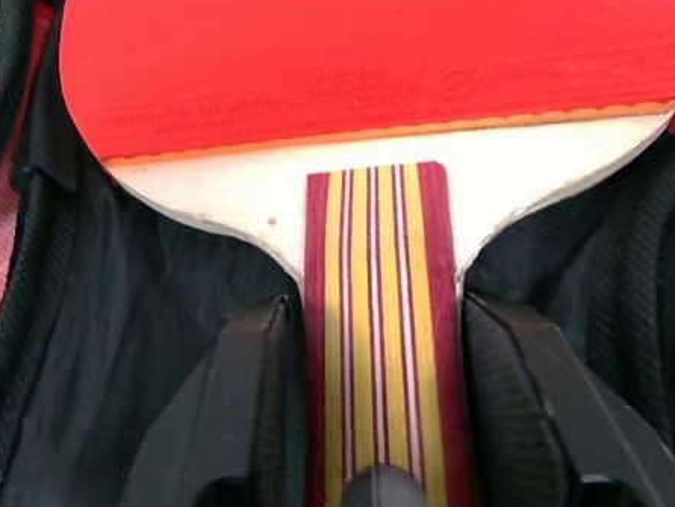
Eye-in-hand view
Query: What's the depth to the table tennis paddle located at (394, 11)?
Result: 12.0 centimetres.
Query: Depth to the spot at (450, 277), please.
Result: 9.2 centimetres.
Query: Work out whether the spot at (307, 347) or the spot at (645, 32) is the more distant one.
Result: The spot at (645, 32).
Query: I want to know how far the spot at (165, 55) is from the camera.
Result: 12.1 centimetres.
Query: What's the as-the-crow-flies distance from the table tennis paddle located at (394, 11) to the spot at (645, 32)?
Result: 4.6 centimetres.
Query: Work out how far the spot at (656, 224) is from the camera's viewpoint.
Result: 10.2 centimetres.
Query: Guess how far the spot at (471, 255) is from the lens.
Result: 9.6 centimetres.
Query: Depth to the spot at (510, 147), please.
Result: 10.6 centimetres.
